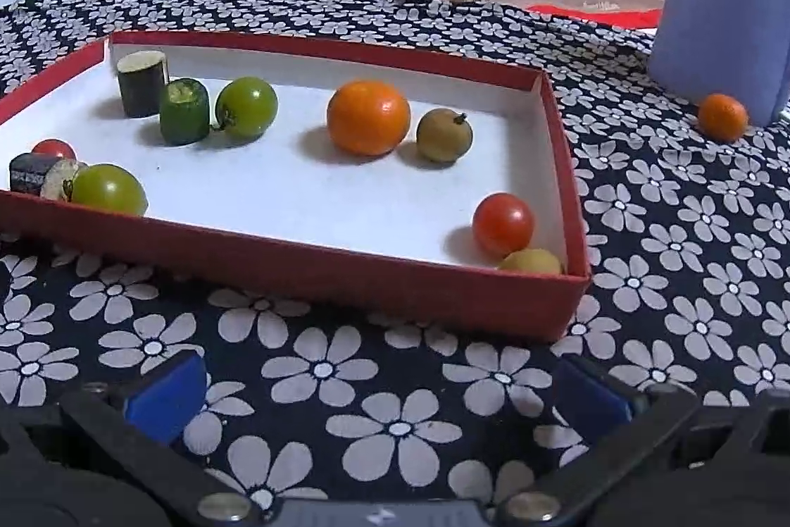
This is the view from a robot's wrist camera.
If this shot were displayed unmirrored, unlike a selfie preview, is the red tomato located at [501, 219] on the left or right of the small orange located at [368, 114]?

Right.

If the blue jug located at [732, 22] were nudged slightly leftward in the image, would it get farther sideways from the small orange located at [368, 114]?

No.

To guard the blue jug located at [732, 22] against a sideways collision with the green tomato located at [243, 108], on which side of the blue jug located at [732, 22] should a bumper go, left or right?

Left.

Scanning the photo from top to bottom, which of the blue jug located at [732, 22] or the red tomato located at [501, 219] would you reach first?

The blue jug.

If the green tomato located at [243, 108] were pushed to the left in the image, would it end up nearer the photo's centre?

No.

